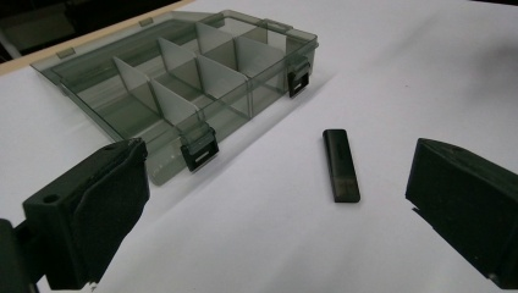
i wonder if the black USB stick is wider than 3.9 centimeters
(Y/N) N
